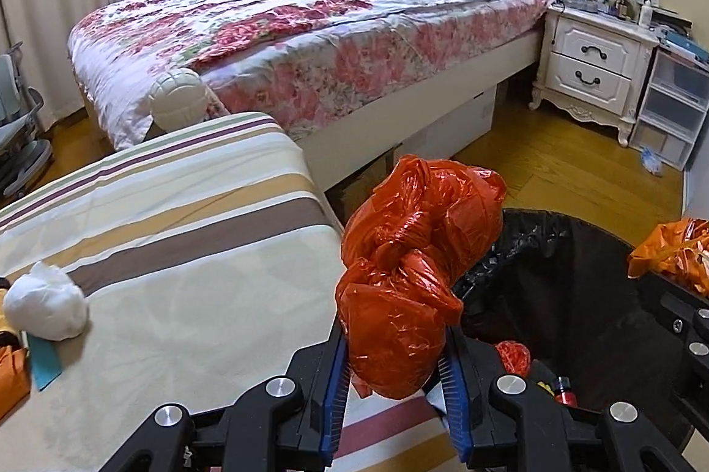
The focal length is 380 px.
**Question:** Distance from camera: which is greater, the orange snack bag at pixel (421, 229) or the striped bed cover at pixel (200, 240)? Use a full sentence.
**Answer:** Given the orange snack bag at pixel (421, 229) and the striped bed cover at pixel (200, 240), the farther one from the lens is the striped bed cover.

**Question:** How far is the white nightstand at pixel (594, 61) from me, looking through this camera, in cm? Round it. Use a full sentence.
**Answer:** Measured from the camera, the white nightstand at pixel (594, 61) is 139 cm away.

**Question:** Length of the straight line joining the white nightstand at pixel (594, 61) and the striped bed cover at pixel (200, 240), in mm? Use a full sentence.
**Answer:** In the real scene, the white nightstand at pixel (594, 61) and the striped bed cover at pixel (200, 240) are separated by 1714 mm, point to point.

